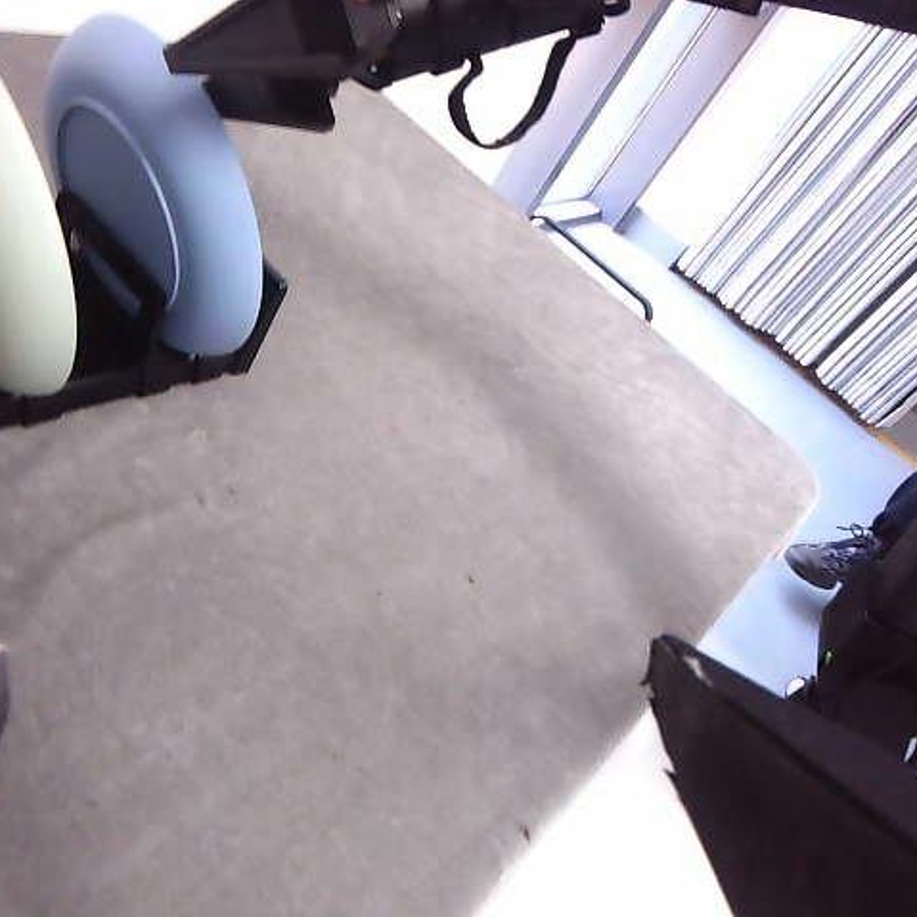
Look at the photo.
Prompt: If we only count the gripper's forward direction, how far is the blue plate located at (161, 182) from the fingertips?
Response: 35.7 cm

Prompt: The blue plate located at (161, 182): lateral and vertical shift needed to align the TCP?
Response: Left: 8.7 cm / up: 4.7 cm

